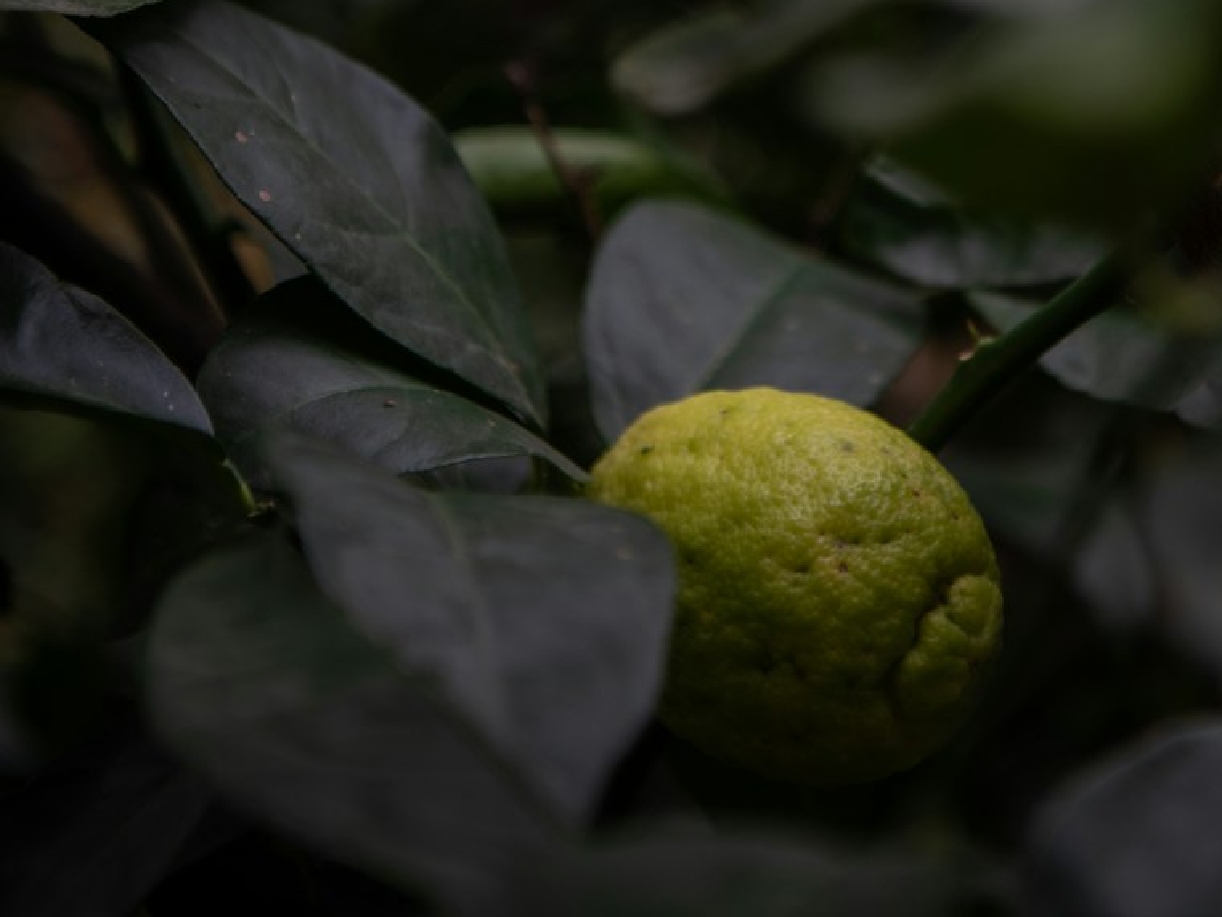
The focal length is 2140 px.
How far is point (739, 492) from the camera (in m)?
0.297
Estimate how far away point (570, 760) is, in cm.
21.1
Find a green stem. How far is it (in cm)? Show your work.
Location: (1022, 347)
Edges: (911, 436), (1134, 252)
Size in pixels = √((1134 - 911)² + (436 - 252)²) = 289 px
Actual size ≈ 4.2 cm
Depth = focal length · actual size / size in pixels = 2140 · 4.2 / 289 = 31.1 cm
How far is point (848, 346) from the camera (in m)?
0.379
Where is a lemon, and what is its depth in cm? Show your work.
Location: (811, 580)
Edges: (692, 397), (917, 758)
Size in pixels = √((917 - 692)² + (758 - 397)²) = 425 px
Actual size ≈ 5.9 cm
Depth = focal length · actual size / size in pixels = 2140 · 5.9 / 425 = 29.7 cm
